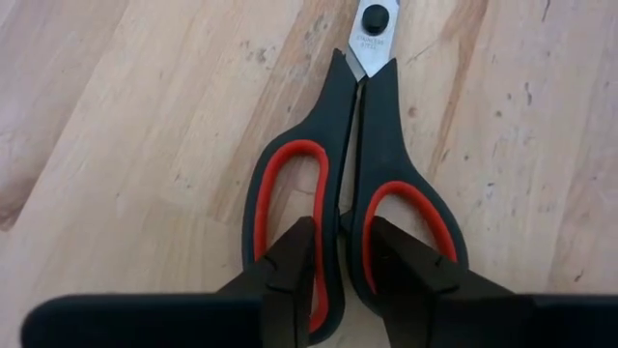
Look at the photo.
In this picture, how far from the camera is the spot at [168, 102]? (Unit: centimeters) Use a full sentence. In camera coordinates, the spot at [168, 102] has a depth of 10.0 centimeters.
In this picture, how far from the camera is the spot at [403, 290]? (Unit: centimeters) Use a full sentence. In camera coordinates, the spot at [403, 290] has a depth of 7.3 centimeters.
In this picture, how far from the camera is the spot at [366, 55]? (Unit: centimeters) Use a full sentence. In camera coordinates, the spot at [366, 55] has a depth of 10.0 centimeters.
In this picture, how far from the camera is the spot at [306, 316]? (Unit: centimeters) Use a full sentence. In camera coordinates, the spot at [306, 316] has a depth of 7.3 centimeters.
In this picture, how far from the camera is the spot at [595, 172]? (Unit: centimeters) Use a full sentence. In camera coordinates, the spot at [595, 172] has a depth of 10.1 centimeters.
